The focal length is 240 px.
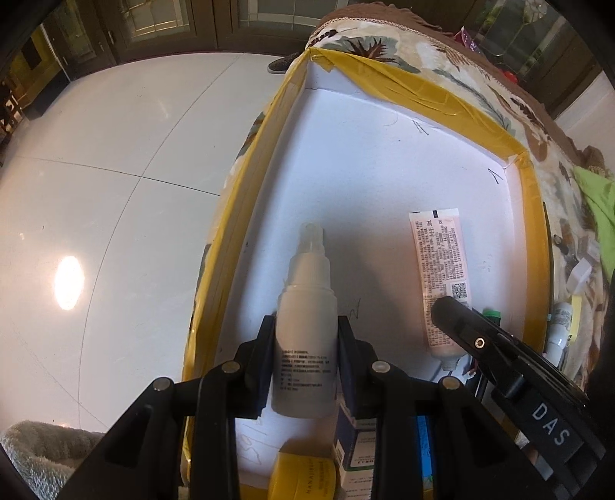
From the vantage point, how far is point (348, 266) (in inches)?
5.35

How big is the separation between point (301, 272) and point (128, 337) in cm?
63.1

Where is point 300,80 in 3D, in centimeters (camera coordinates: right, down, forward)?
(-0.3, -12.8, 13.4)

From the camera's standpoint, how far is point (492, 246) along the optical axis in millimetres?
152

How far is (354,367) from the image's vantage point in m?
0.079

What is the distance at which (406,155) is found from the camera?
6.18 inches

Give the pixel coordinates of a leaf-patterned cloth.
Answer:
(442,58)

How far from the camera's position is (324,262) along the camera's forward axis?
115mm

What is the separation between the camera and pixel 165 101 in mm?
666

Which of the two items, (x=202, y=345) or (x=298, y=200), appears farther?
(x=298, y=200)

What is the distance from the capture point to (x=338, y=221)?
0.141m

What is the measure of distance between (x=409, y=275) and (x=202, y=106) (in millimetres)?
886

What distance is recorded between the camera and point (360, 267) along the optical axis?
0.136 metres

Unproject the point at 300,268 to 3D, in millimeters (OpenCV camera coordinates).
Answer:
(-2, 4, 111)

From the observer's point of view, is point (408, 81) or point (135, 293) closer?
point (408, 81)

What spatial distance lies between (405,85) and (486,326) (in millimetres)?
179

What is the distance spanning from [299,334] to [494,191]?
216mm

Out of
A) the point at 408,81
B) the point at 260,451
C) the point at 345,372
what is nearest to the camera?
the point at 345,372
